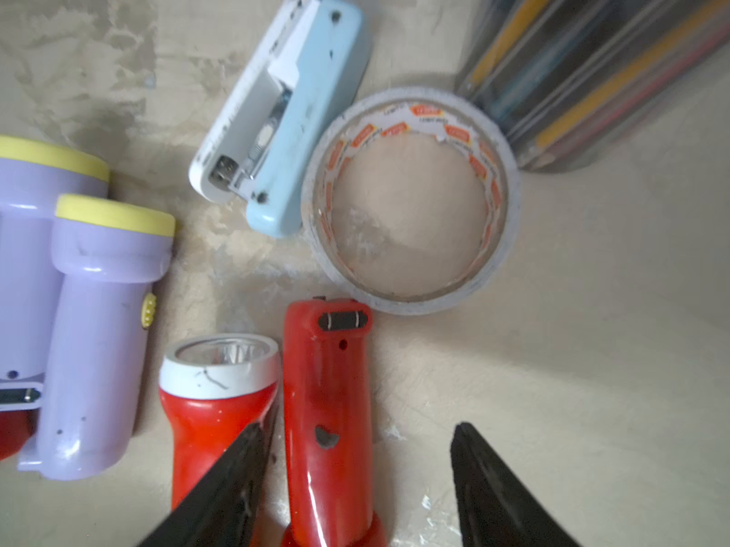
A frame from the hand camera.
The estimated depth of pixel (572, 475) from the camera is 5.4 in.
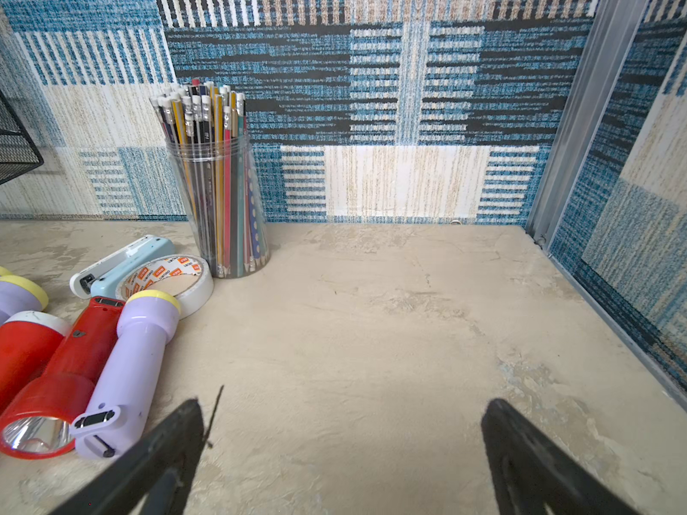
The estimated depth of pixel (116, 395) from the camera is 8.0 in.
